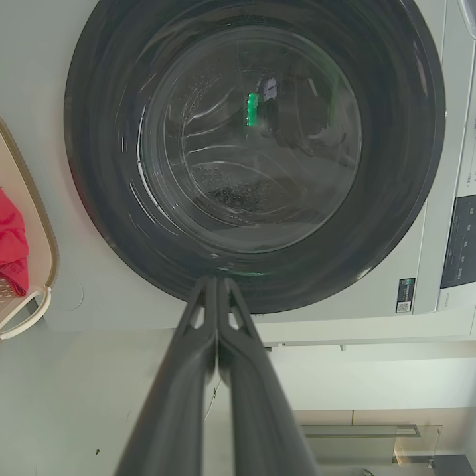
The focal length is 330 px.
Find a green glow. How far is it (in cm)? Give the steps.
Location: (251, 97)
Edge pixels: (250, 126), (253, 93)
Span in the image = sqrt((253 - 250)^2 + (126 - 93)^2) = 33 px
True span ≈ 4.3 cm
Distance = focal length * true span / span in the image = 330 * 4.3 / 33 = 43.0 cm
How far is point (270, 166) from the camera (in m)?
0.468
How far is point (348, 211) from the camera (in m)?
0.434
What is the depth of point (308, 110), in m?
0.432
